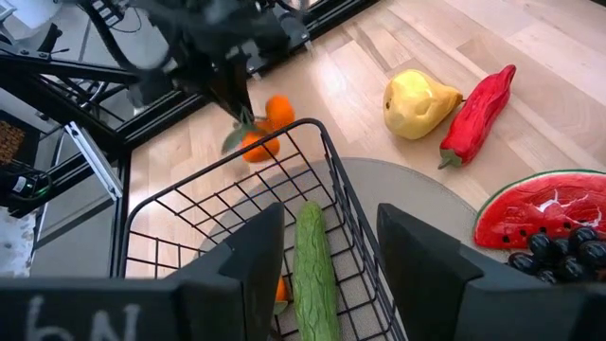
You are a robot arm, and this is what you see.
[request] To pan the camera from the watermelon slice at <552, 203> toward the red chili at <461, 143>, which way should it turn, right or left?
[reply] left
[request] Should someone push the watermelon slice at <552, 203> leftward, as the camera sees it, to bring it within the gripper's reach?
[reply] yes
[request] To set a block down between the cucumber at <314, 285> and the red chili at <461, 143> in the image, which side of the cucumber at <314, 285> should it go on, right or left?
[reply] right
